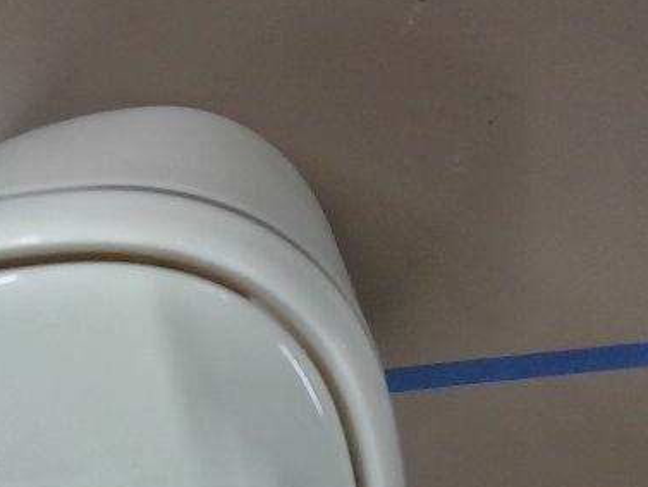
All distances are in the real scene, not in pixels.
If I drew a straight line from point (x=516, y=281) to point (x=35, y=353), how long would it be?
About 18.9 centimetres.
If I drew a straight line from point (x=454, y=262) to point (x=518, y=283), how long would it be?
About 2.4 centimetres.
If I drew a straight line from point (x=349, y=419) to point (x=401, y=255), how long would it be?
About 13.7 centimetres.
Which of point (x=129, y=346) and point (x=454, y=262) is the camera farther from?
Point (x=454, y=262).
